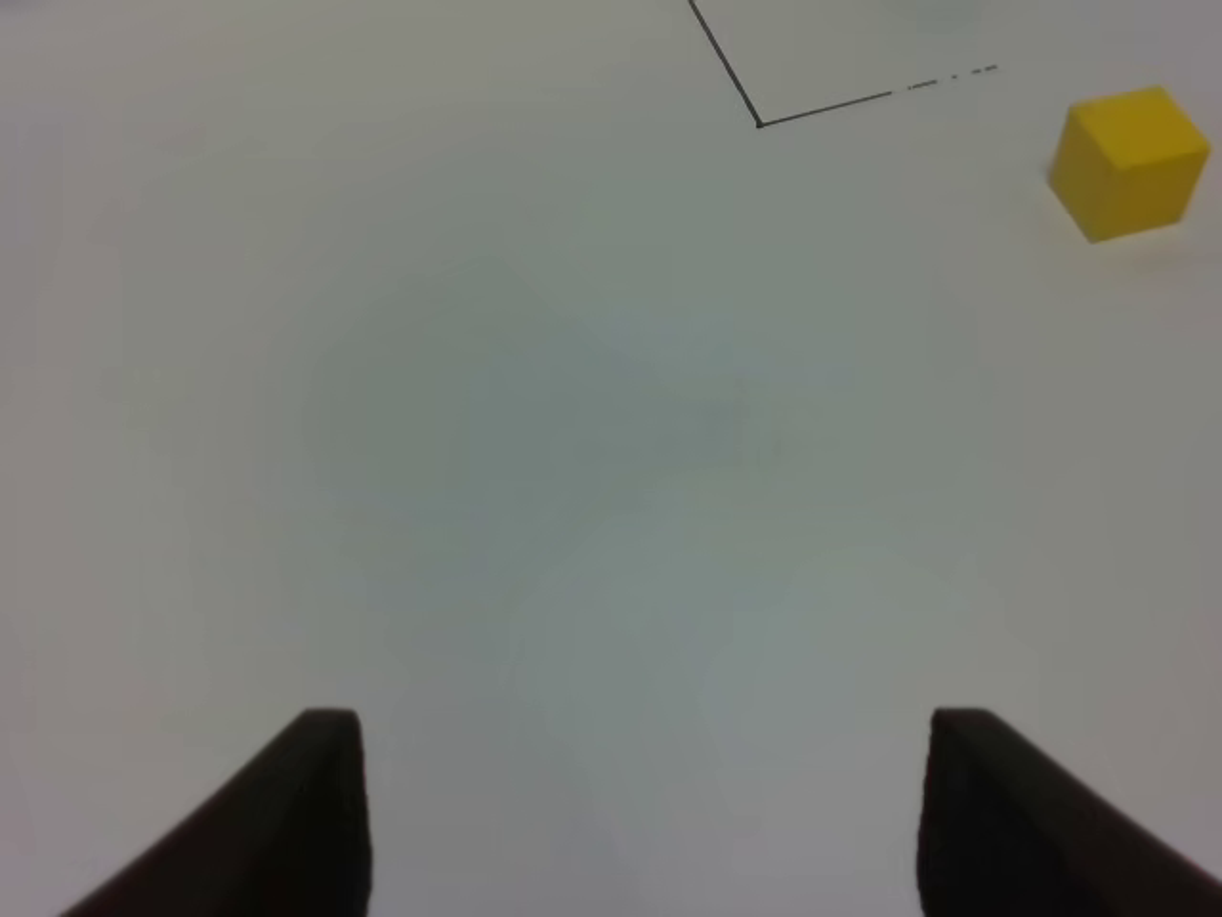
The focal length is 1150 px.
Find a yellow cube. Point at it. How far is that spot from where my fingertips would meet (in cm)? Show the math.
Where the fingertips would meet: pixel (653, 748), depth ≈ 12.4 cm
Yellow cube: pixel (1131, 157), depth ≈ 45.8 cm
Ahead = object depth - fingertip depth = 45.8 - 12.4 = 33.4 cm
Right of the fingertips ≈ 19.6 cm
Down from the fingertips ≈ -15.1 cm
Total distance = √(ahead² + right² + down²) = √(33.4² + 19.6² + (-15.1)²) = 41.6 cm
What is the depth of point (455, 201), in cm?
50.8
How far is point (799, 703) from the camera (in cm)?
37.1
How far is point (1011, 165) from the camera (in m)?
0.51
